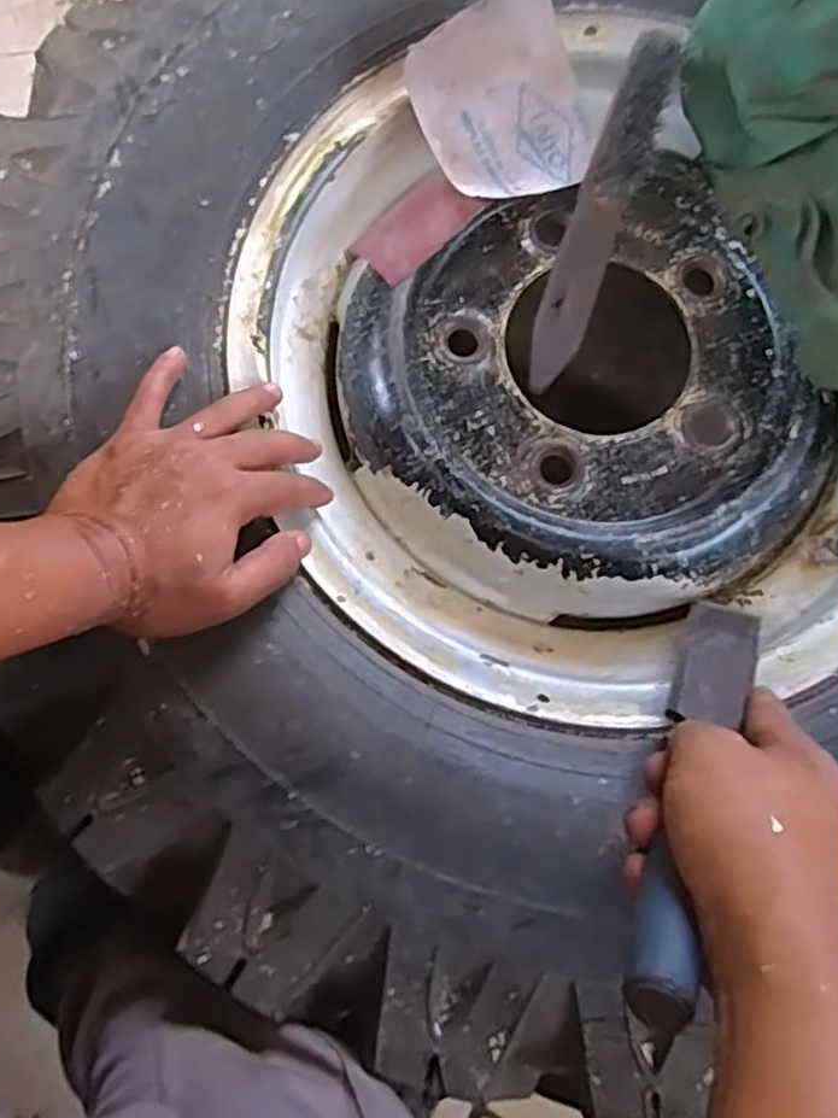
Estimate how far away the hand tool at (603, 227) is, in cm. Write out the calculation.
Opposite edges: (668, 32), (533, 393)
Real size across the line of sight ≈ 23.3 cm
Size in the image = √((668 - 533)² + (393 - 32)²) = 385 px
Focal length ≈ 820 px
Distance = focal length · real size / size in the image = 820 · 23.3 / 385 = 49.6 cm
